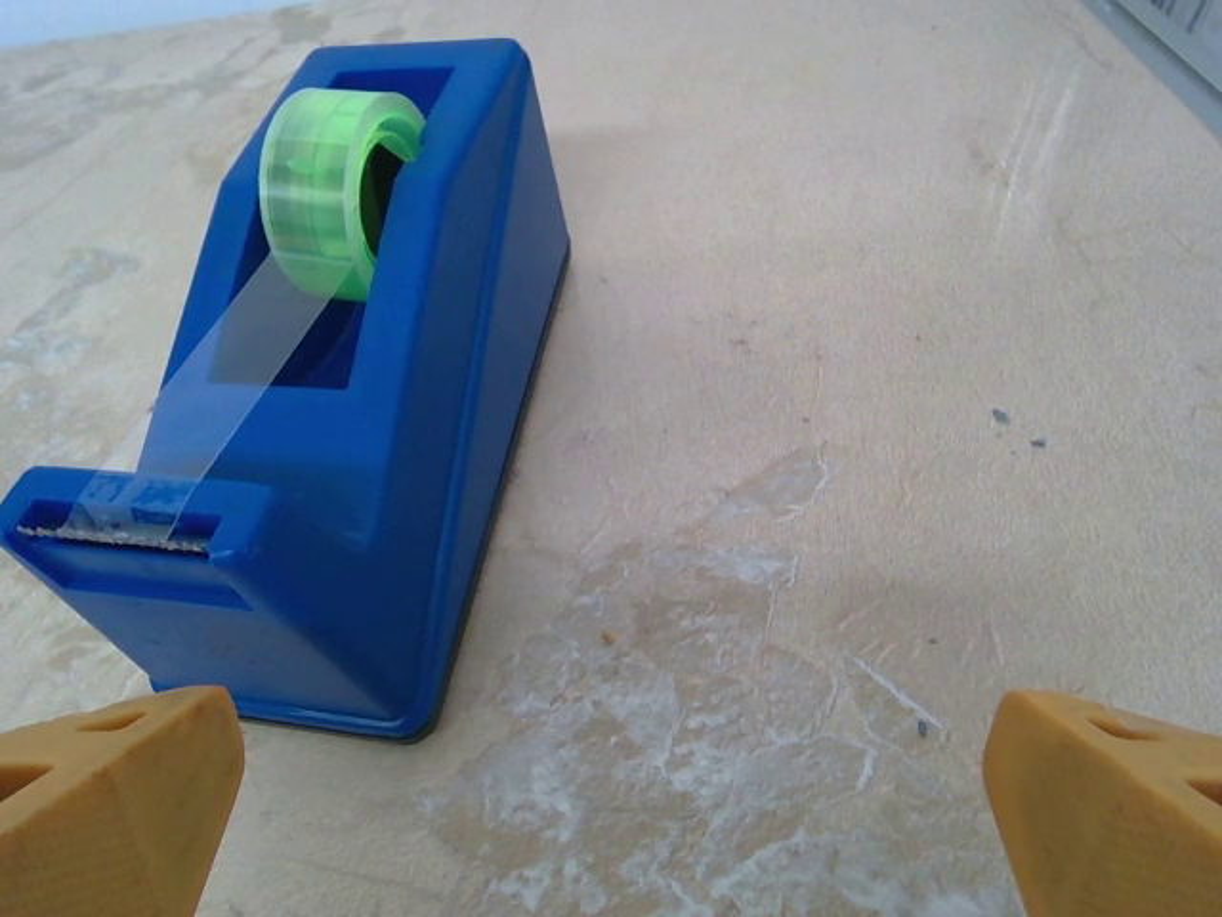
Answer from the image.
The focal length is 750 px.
Estimate the actual length of the green tape roll near 333,144. (Unit: centimeters) A rough figure will do.
4 centimetres.

Need depth of the green tape roll near 333,144 from the camera. (Unit: centimeters) A rough figure will do.
14 centimetres.

